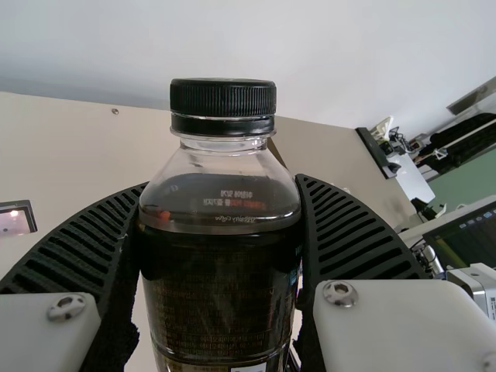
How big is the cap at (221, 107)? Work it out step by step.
Physical span ≈ 3.6 cm
Opposite edges: (170, 107), (275, 107)
Span in pixels = 275 - 170 = 105 px
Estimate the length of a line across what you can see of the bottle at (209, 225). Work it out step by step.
Physical span ≈ 5.3 cm
Opposite edges: (137, 225), (298, 225)
Span in pixels = 298 - 137 = 161 px
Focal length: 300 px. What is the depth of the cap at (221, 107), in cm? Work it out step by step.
Distance = focal length · physical span / span in pixels = 300 · 3.6 / 105 = 10.3 cm
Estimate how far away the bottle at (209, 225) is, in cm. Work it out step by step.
Distance = focal length · physical span / span in pixels = 300 · 5.3 / 161 = 9.9 cm
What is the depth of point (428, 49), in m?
1.07
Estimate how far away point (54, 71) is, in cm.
56.0
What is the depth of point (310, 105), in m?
1.13
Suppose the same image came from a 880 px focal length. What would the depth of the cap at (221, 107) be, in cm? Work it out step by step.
Distance = focal length · physical span / span in pixels = 880 · 3.6 / 105 = 30.2 cm
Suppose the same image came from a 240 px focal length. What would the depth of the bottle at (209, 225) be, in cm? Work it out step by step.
Distance = focal length · physical span / span in pixels = 240 · 5.3 / 161 = 7.9 cm
